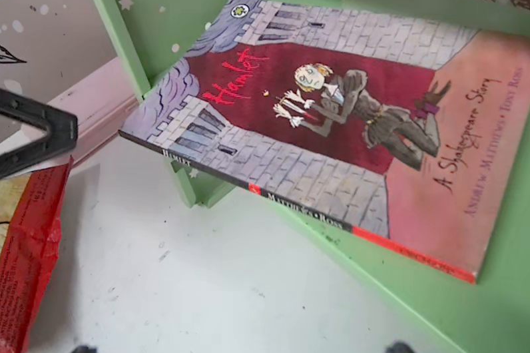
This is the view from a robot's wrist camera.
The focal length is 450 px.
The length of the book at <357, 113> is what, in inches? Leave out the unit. 7.7
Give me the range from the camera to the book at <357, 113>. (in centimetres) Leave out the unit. 22.8
